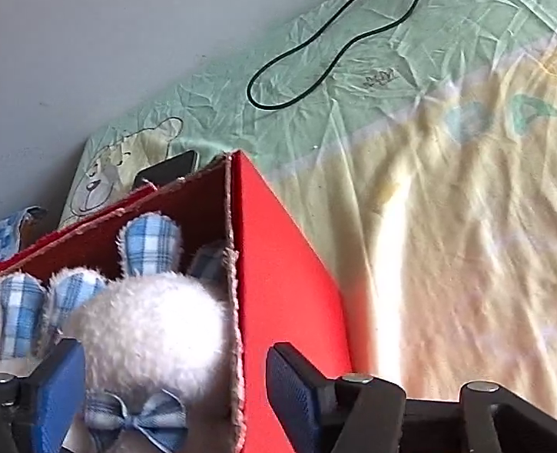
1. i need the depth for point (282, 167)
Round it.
47 centimeters
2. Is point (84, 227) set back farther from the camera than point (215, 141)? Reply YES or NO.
NO
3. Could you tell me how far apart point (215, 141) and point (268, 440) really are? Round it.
40 centimeters
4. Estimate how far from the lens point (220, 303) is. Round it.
21 centimeters
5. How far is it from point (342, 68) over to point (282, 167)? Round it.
12 centimeters
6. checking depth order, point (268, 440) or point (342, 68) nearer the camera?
point (268, 440)
